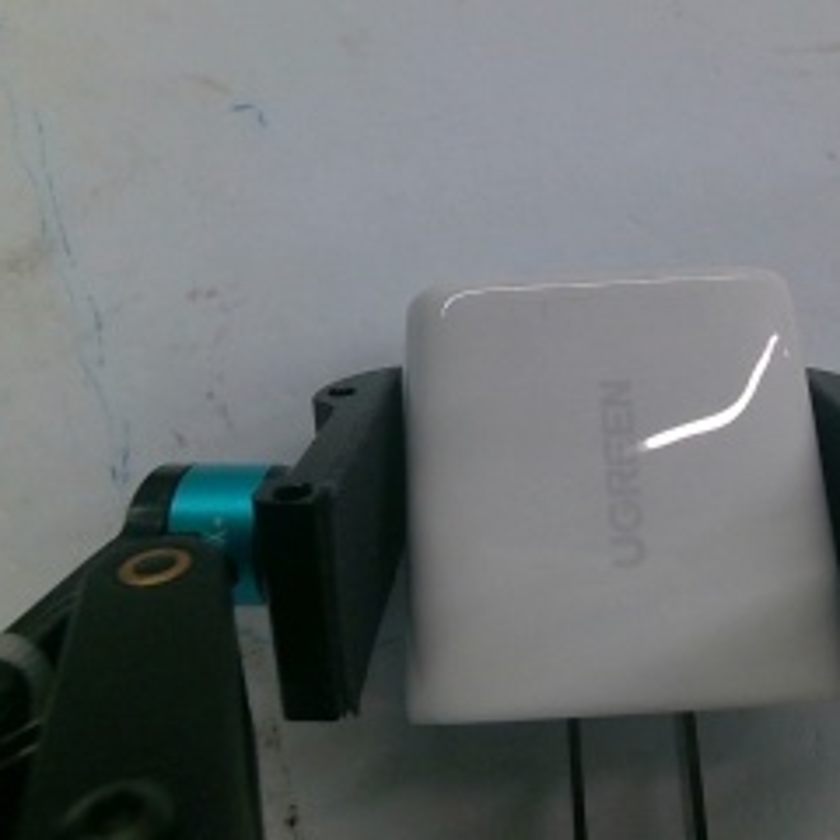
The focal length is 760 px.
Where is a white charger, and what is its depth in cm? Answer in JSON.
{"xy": [628, 593], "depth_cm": 7.6}
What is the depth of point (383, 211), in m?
0.125
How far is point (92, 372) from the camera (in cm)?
11.6
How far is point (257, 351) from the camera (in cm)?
11.7
